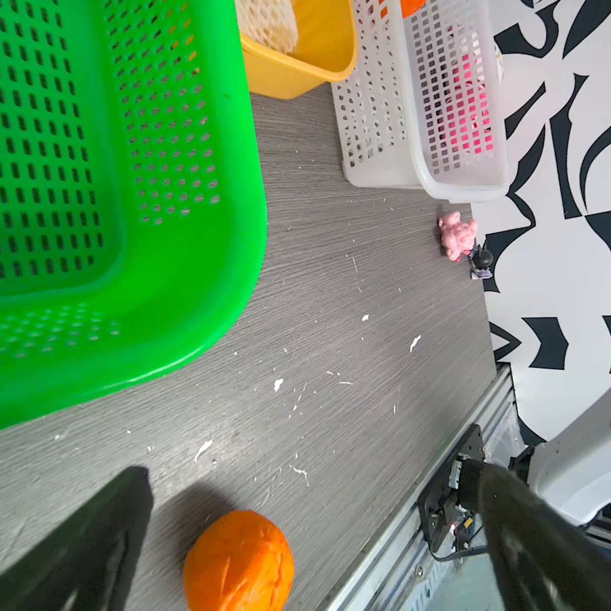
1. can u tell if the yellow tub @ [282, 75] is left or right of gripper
Left, as far as I can tell.
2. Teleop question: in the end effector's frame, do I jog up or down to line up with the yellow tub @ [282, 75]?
Move up.
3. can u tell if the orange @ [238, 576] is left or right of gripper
Left, as far as I can tell.
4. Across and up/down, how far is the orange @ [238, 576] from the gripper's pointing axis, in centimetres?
You'd move 3.8 cm left and 12.9 cm down.
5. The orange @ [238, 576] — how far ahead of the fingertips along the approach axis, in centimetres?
The orange @ [238, 576]: 4.1 cm.
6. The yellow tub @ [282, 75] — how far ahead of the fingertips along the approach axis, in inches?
9.2 in more.
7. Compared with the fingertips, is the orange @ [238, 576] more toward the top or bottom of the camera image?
The orange @ [238, 576] is nearer the bottom of the camera image than the fingertips.
